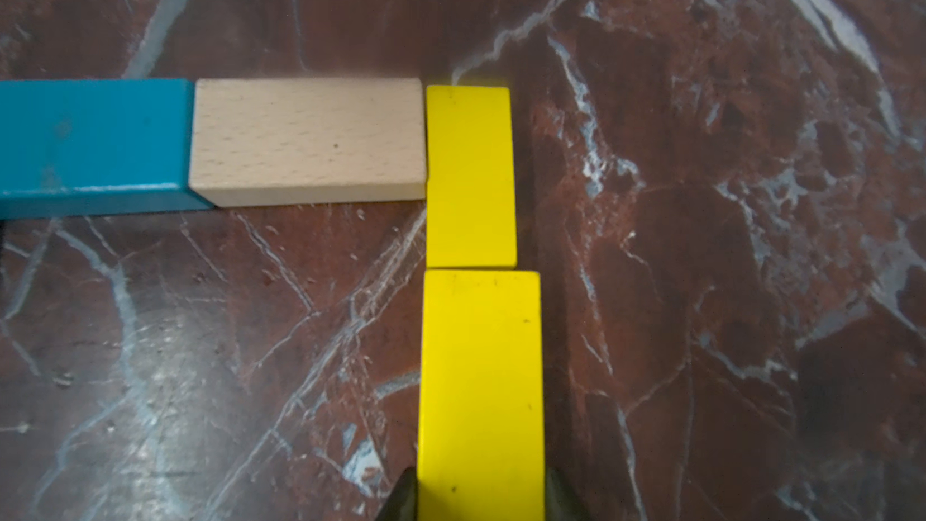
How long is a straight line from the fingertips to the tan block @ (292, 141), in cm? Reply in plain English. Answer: That's about 9.5 centimetres.
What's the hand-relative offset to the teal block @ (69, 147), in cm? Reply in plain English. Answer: That's 10.2 centimetres left, 7.1 centimetres up and 3.2 centimetres forward.
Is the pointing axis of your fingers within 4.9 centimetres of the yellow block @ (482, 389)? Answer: yes
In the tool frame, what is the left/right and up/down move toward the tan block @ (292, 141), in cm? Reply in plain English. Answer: The in-plane displacement from the gripper axis to the tan block @ (292, 141) amounts to 5.0 centimetres left and 7.1 centimetres up.
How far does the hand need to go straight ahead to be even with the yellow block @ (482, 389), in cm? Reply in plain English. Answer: Close to 0.7 centimetres.
